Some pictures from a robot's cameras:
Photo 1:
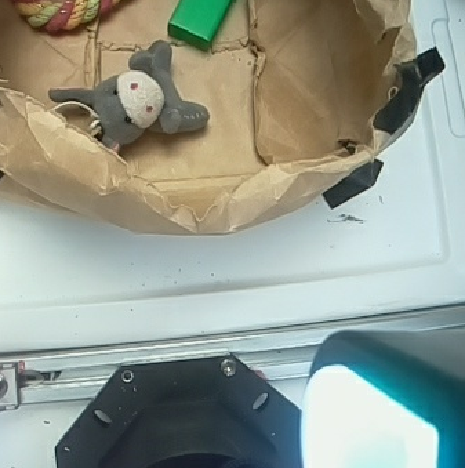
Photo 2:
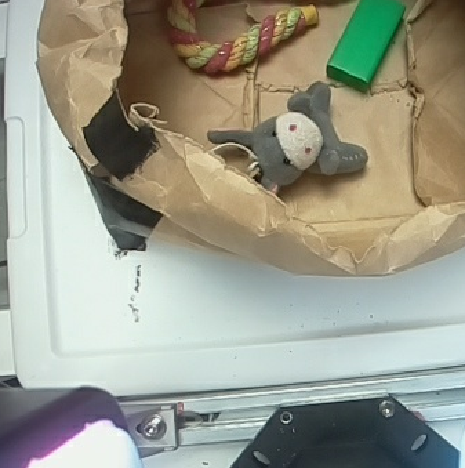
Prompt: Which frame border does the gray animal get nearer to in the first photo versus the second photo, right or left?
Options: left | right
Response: left

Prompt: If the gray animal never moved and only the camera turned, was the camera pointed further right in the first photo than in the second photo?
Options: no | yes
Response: yes

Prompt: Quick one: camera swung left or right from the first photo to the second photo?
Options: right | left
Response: left

